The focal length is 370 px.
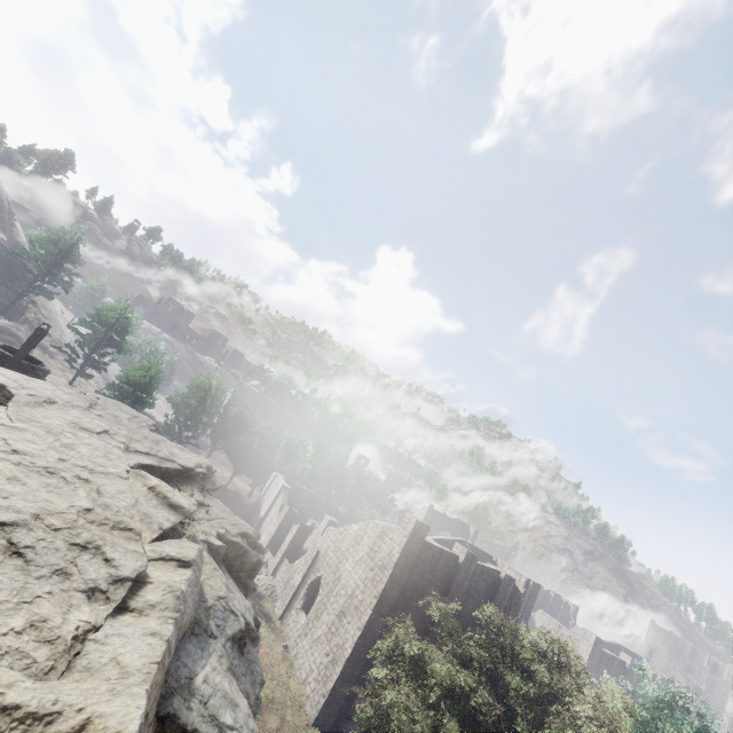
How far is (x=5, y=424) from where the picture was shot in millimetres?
7164

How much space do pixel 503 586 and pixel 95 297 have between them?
84.1 metres

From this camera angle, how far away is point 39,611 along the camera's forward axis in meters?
4.18

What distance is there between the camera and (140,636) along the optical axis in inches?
185

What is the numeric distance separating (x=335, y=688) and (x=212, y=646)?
67.5ft

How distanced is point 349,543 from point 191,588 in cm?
2415

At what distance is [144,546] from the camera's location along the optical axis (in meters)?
6.58

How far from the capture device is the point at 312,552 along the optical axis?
3112 centimetres

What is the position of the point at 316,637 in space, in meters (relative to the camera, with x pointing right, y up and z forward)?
(-3.43, -18.67, 25.27)

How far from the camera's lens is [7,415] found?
7.39m

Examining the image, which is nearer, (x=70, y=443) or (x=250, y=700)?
(x=250, y=700)

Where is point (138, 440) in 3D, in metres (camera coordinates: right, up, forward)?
(-7.14, -2.31, 11.45)

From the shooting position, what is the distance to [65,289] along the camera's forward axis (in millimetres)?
43188

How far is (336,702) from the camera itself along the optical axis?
21.5m

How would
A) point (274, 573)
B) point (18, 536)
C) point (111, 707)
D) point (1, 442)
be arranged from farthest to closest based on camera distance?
point (274, 573) > point (1, 442) > point (18, 536) > point (111, 707)

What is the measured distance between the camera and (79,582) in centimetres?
488

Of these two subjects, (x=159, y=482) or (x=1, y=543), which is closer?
(x=1, y=543)

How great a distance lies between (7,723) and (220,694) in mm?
3593

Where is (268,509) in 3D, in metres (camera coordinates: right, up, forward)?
(-11.77, -17.14, 44.06)

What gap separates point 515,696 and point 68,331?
222 feet

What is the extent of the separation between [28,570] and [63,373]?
49.5m

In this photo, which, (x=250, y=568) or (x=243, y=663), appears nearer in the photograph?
(x=243, y=663)

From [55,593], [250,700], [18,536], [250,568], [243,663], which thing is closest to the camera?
[55,593]
